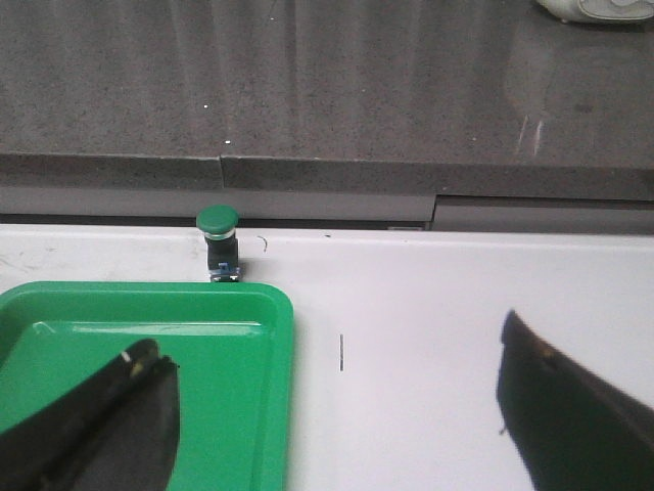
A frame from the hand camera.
Quick one: depth of the white table at x=460, y=297 (inches)?
=> about 19.3 in
Tell me the distance from the camera to the spot at pixel x=391, y=68. Give it in inches.
=> about 26.7 in
Estimate the distance from the camera to the spot at pixel x=276, y=58. Give it in inches.
=> about 27.1 in
which is nearer, the spot at pixel x=495, y=391 or the spot at pixel x=648, y=239
=> the spot at pixel x=495, y=391
How far is the spot at pixel x=257, y=44 from me, looking through this camera (inches)?
=> about 28.5 in
